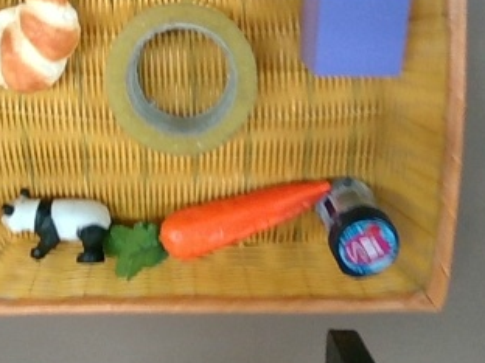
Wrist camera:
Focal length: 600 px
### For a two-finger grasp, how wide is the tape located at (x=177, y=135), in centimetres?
Around 10.9cm, I'd say.

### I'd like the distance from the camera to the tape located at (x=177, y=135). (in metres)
Close to 0.448m.

